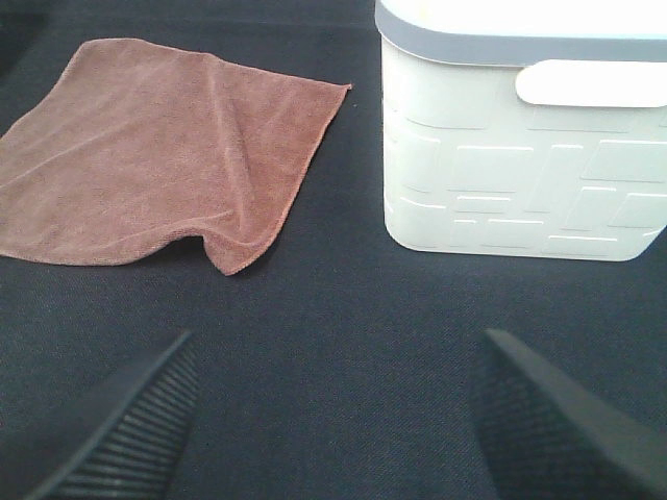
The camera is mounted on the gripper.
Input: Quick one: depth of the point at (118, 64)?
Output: About 61.5 centimeters
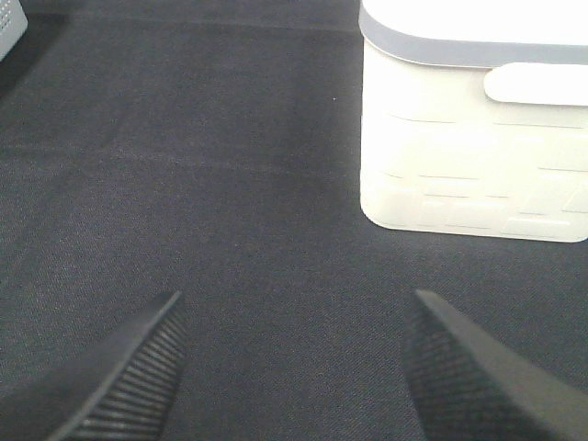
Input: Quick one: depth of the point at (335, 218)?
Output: About 45.6 centimeters
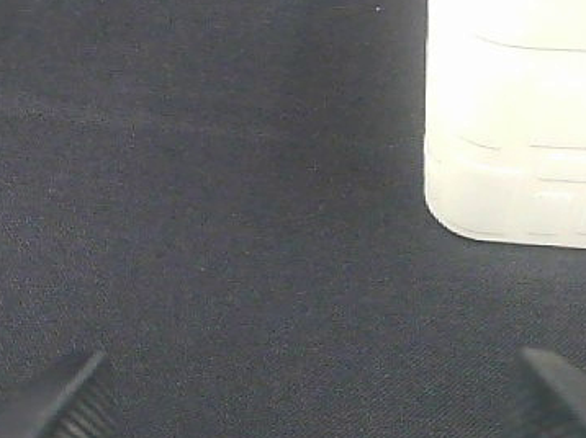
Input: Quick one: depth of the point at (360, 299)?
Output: About 42.5 centimeters
